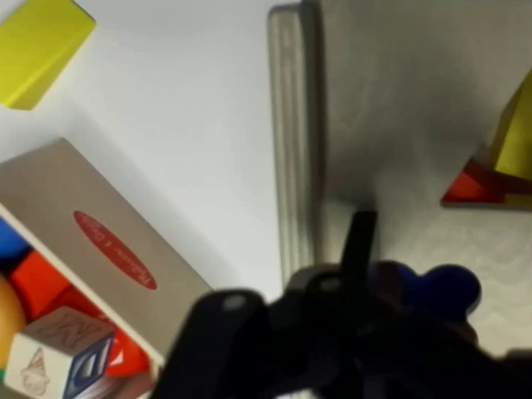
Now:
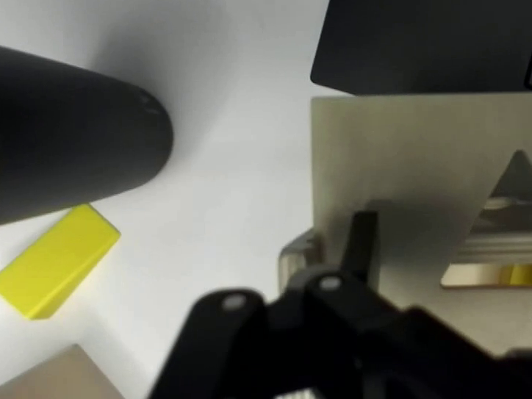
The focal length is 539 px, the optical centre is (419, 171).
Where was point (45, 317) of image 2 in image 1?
[26, 109]
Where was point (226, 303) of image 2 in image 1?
on the gripper
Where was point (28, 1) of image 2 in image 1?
out of view
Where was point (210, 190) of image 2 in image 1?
out of view
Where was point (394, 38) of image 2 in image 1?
out of view
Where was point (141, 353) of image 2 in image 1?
[131, 151]
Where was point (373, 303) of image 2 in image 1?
on the gripper
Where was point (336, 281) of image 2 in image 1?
on the gripper
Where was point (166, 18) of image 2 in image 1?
out of view
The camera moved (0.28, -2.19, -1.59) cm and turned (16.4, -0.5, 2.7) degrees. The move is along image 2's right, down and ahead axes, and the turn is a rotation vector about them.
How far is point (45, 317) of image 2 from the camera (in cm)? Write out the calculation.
In image 1: (26, 109)
Lens distortion: small
With the camera's turn undone = (26, 109) rotated by (-16.4, 0.5, -2.7) degrees = (29, 283)
Parallax in y = 283 - 317 = -34 px
Pixels from centre = 283 - 171 = 112 px
Depth = (focal length × move down - pixels from centre × move ahead) / parallax = (539 × (-2.19) - 112 × (-1.59)) / (-34) = (-1180.41 - (-178.08)) / (-34) = -1002.33 / (-34) = 29.5 cm
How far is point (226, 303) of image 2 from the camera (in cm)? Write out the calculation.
In image 1: it moves with the camera, so can't triangulate
Estimated depth ≈ 10.6 cm
